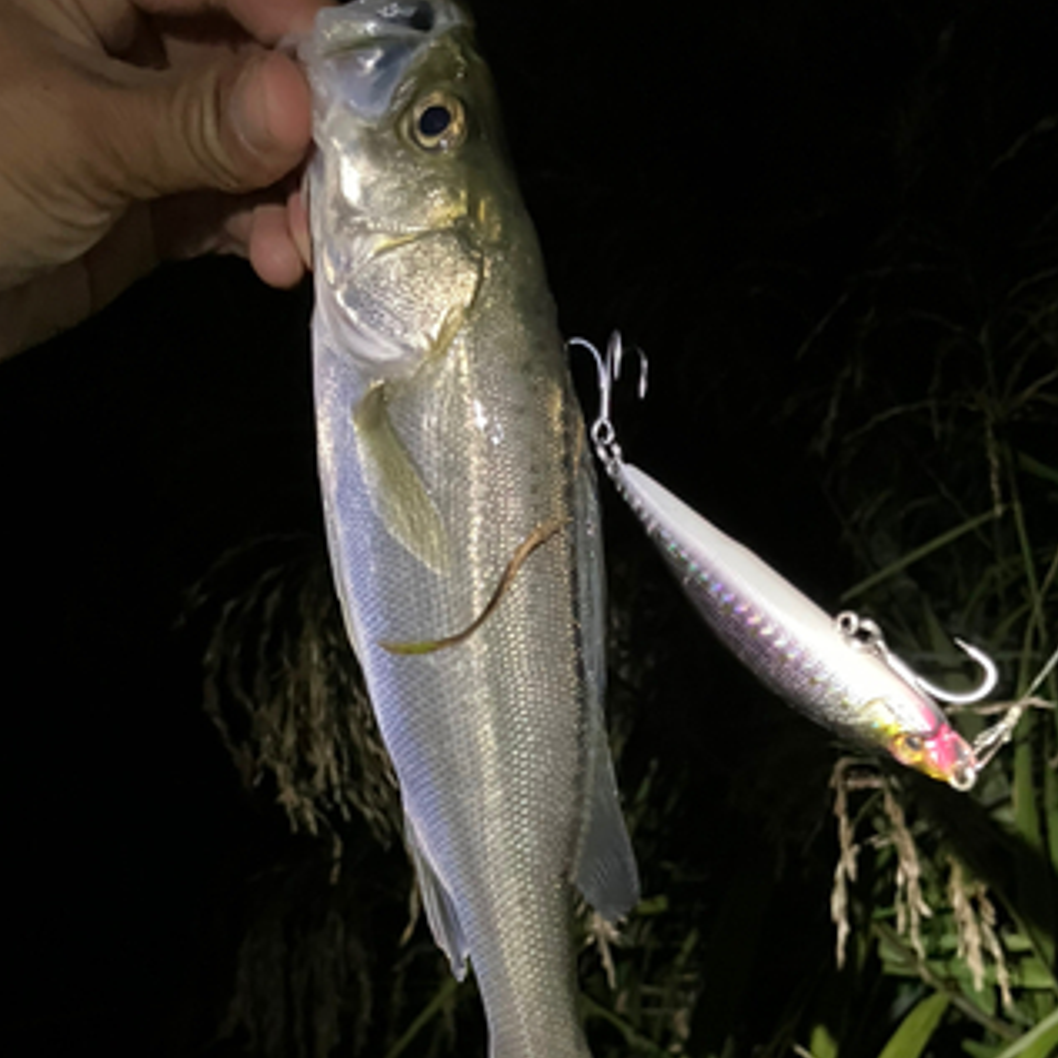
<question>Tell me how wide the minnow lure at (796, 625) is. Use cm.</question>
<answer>1.6</answer>
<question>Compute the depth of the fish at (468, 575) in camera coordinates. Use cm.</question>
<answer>33.2</answer>
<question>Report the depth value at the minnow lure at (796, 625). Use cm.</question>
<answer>28.9</answer>
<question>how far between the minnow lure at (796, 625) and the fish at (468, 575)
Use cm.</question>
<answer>7.5</answer>
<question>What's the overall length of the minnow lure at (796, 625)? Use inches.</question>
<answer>4.2</answer>
